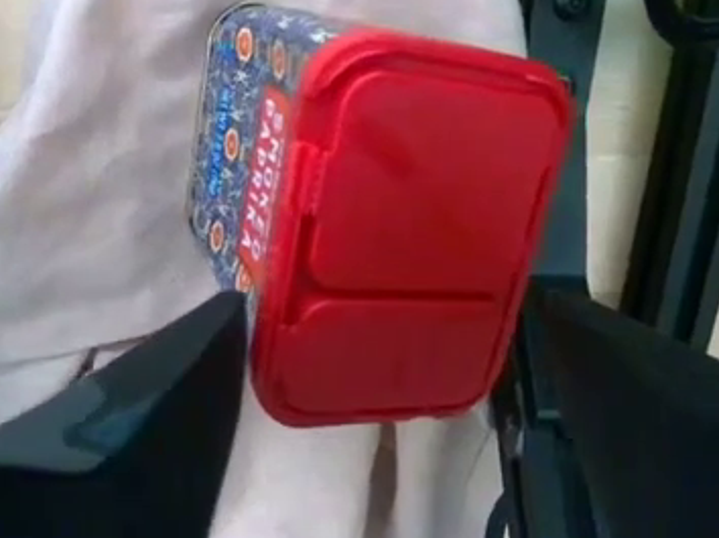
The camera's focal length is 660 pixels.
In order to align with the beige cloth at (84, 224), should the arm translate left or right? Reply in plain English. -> To center on the beige cloth at (84, 224), the arm must translate left.
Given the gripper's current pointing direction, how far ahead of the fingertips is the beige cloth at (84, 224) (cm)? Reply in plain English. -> Along where the gripper points, the separation between its tips and the beige cloth at (84, 224) is 5.6 centimetres.
